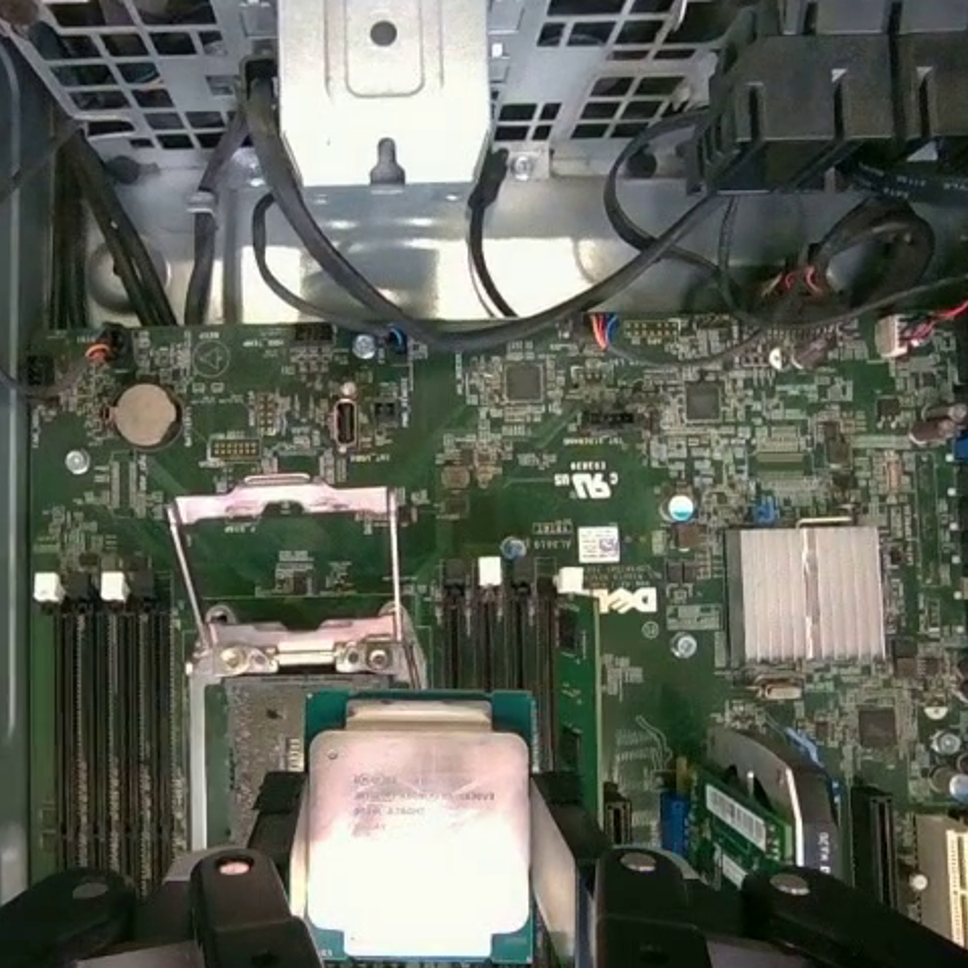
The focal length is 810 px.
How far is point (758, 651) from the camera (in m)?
0.25
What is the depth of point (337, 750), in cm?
15.7
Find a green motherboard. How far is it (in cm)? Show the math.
Location: (563, 464)
Opposite edges: (35, 610), (956, 587)
Apparent size = √((956 - 35)² + (610 - 587)²) = 921 px
Actual size ≈ 29.3 cm
Distance from the camera = focal length · actual size / apparent size = 810 · 29.3 / 921 = 25.8 cm
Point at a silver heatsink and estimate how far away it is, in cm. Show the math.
Location: (807, 588)
Opposite edges: (730, 597), (882, 591)
Apparent size = √((882 - 730)² + (597 - 591)²) = 152 px
Actual size ≈ 4.6 cm
Distance from the camera = focal length · actual size / apparent size = 810 · 4.6 / 152 = 24.5 cm
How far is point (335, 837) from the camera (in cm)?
15.3
